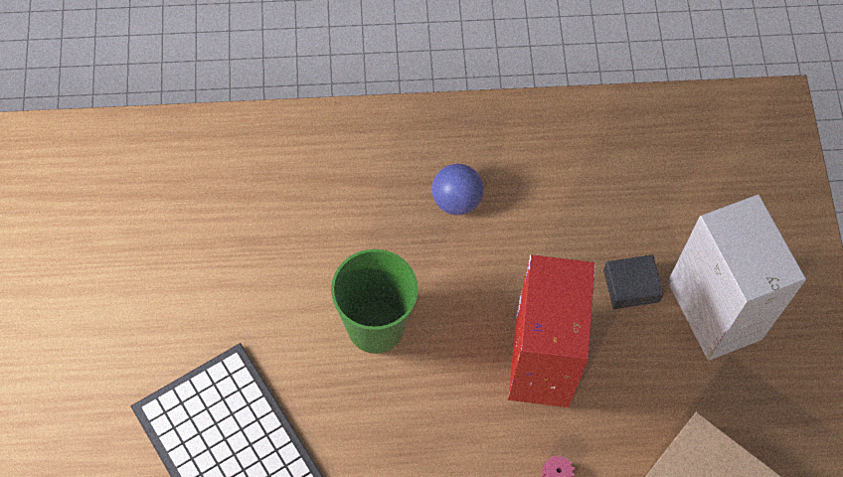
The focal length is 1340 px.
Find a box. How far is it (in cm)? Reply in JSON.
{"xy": [735, 276], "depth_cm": 127.9}
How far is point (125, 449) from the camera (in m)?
1.372
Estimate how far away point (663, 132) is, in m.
1.537
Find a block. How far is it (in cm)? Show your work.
Location: (633, 281)
Edges: (608, 285), (658, 278)
Size in the image = √((658 − 608)² + (285 − 278)²) = 50 px
Physical size ≈ 5.5 cm
Depth = focal length × physical size / size in the image = 1340 × 5.5 / 50 = 147.4 cm
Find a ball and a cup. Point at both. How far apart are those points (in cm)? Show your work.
Ball: at (457, 189), depth ≈ 144.2 cm
Cup: at (375, 298), depth ≈ 143.4 cm
Gap across the image ≈ 14.7 cm
Depth gap = 144.2 − 143.4 = 0.8 cm
Total distance = √(gap across the image² + depth gap²) = √(14.7² + 0.8²) = 14.7 cm
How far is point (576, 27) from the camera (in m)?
2.392
